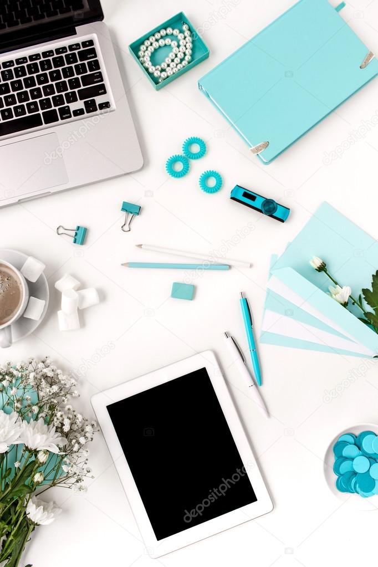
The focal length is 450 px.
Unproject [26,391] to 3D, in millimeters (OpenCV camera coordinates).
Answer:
(-323, 215, 884)

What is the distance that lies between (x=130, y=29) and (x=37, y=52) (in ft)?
0.69

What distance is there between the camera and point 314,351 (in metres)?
0.95

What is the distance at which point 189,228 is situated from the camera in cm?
96

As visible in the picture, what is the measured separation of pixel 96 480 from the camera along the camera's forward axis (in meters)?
0.93

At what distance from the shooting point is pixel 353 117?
972 mm

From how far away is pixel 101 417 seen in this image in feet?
3.04

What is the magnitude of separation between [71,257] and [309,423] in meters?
0.62

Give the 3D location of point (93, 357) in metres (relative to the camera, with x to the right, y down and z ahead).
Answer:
(-0.20, 0.16, 0.95)

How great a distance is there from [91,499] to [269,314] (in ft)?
1.77

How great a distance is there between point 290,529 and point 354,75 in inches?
37.8

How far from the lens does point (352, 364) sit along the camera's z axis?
3.10 ft

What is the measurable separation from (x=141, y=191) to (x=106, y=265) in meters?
0.18

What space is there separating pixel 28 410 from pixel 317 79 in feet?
2.91

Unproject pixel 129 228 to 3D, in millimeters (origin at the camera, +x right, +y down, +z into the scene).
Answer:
(-128, -118, 960)

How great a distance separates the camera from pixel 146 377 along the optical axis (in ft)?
3.07

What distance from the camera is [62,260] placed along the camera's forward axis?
96 centimetres

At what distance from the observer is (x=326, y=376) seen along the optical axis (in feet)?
3.10
